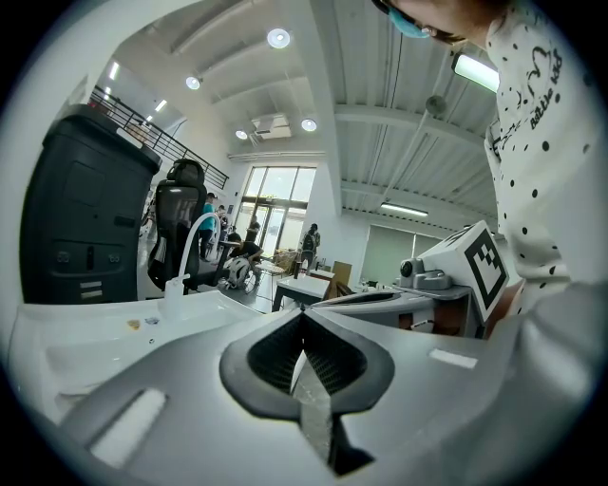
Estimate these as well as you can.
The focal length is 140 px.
(1) how far is pixel (208, 179) from pixel (245, 129) in real life
Solution: 2.79 m.
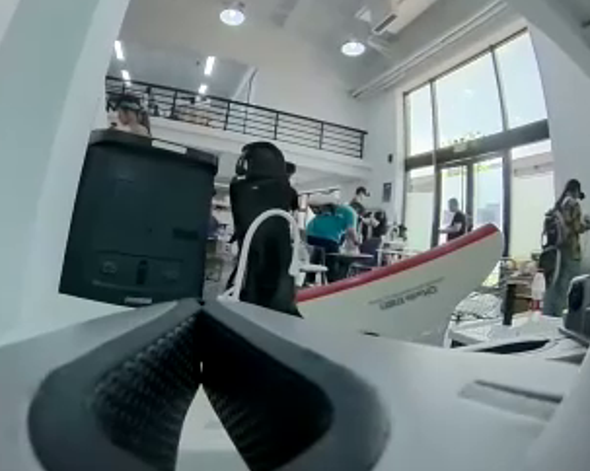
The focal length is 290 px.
(2) how far is pixel (230, 51) from pixel (203, 2) in real life
Solution: 1.34 m.
